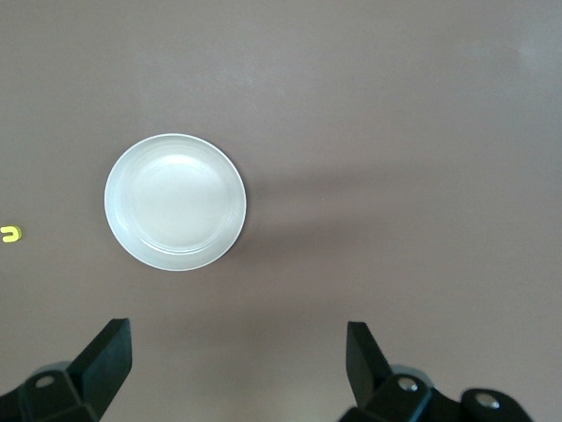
How far sideways must you move the gripper to be aligned with the beige plate near column 175, row 201? left 11.9 cm
How far is the beige plate near column 175, row 201 from where the picture was taken? approximately 53.7 cm
Robot, how far up or down in your own frame do you need to shift to line up with the beige plate near column 175, row 201? up 0.8 cm
